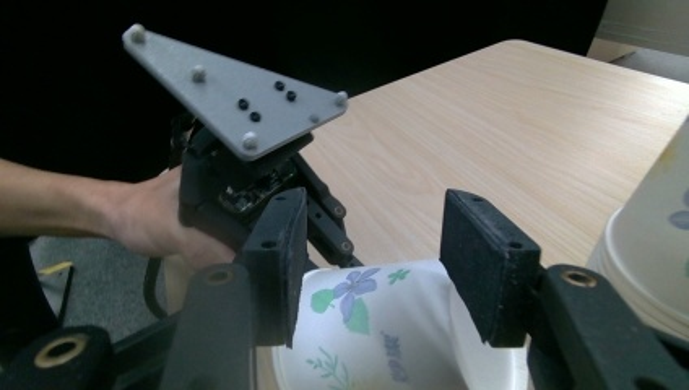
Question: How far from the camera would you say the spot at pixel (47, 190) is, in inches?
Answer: 9.3 inches, roughly.

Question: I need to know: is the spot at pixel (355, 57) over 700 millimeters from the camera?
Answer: yep

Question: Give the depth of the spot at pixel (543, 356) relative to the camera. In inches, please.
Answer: 2.7 inches or so.

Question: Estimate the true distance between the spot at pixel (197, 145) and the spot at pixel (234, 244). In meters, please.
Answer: Roughly 0.053 meters.

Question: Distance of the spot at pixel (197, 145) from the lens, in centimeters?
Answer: Close to 17.2 centimeters.

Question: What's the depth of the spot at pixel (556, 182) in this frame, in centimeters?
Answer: Estimated at 32.5 centimeters.

